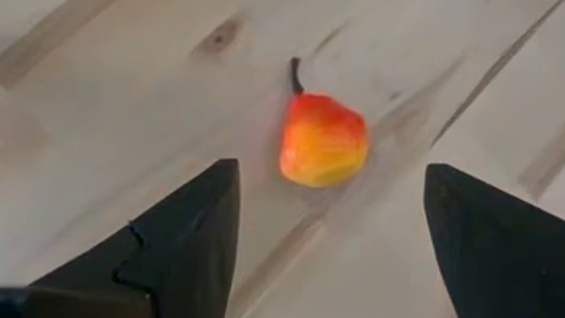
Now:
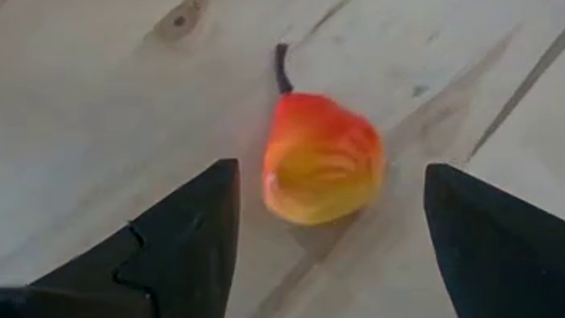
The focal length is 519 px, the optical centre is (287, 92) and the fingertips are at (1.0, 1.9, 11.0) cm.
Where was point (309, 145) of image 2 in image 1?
[316, 131]
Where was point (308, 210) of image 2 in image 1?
[314, 177]
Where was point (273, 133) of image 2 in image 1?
[289, 121]
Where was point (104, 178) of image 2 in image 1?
[158, 155]
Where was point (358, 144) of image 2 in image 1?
[351, 132]
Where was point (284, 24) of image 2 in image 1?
[298, 43]
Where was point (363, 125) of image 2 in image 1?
[355, 118]
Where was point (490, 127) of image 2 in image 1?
[447, 123]
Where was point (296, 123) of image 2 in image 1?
[306, 115]
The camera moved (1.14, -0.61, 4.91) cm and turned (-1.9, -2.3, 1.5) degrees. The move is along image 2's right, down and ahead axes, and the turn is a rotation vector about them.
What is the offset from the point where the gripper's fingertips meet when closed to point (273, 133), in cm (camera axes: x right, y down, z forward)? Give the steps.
In image 1: (289, 121)
Lens distortion: small
With the camera's turn undone = (289, 121) rotated by (1.9, 2.3, -1.5) degrees = (310, 103)
Shift in x = 310 - 273 = 37 px
Pixels from centre = 310 - 287 = 23 px
Depth = (focal length * move right - pixels from centre * move ahead) / shift = (519 * 1.14 - 23 * 4.91) / 37 = (591.66 - 112.93) / 37 = 478.73 / 37 = 12.9 cm
Right of the camera = (x - centre x) * depth / focal length = (273 - 287) * 12.9 / 519 = -0.3 cm
Down from the camera = (y - centre y) * depth / focal length = (133 - 92) * 12.9 / 519 = 1.0 cm
From the fingertips = (right, down, depth) - fingertips = (-0.3, 1.0, 12.9) - (1.0, 1.9, 11.0) = (-1.3, -0.9, 1.9) cm
Would closing now pinch that exact spot? no
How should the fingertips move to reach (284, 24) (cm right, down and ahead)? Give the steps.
In image 1: (298, 43)
Lens distortion: small
With the camera's turn undone = (298, 43) rotated by (1.9, 2.3, -1.5) degrees = (317, 25)
Shift in x = 317 - 284 = 33 px
Pixels from centre = 317 - 287 = 30 px
Depth = (focal length * move right - pixels from centre * move ahead) / shift = (519 * 1.14 - 30 * 4.91) / 33 = (591.66 - 147.3) / 33 = 444.36 / 33 = 13.5 cm
Right of the camera = (x - centre x) * depth / focal length = (284 - 287) * 13.5 / 519 = -0.1 cm
Down from the camera = (y - centre y) * depth / focal length = (24 - 92) * 13.5 / 519 = -1.8 cm
From the fingertips = (right, down, depth) - fingertips = (-0.1, -1.8, 13.5) - (1.0, 1.9, 11.0) = (-1.1, -3.7, 2.5) cm
Would closing now pinch that exact spot? no
